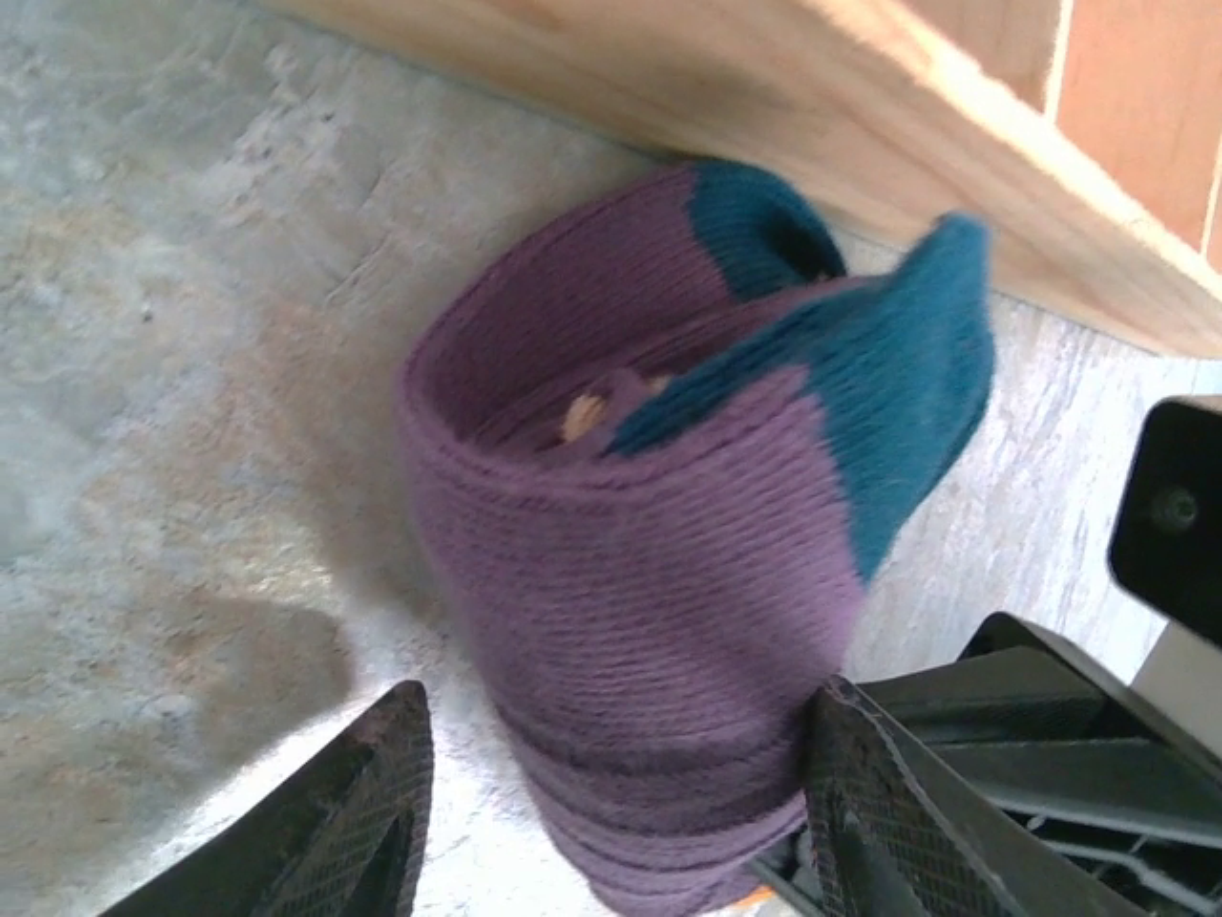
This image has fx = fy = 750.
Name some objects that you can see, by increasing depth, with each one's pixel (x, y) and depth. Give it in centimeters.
1. wooden board: [867, 109]; 9.5 cm
2. wooden board: [1140, 94]; 18.9 cm

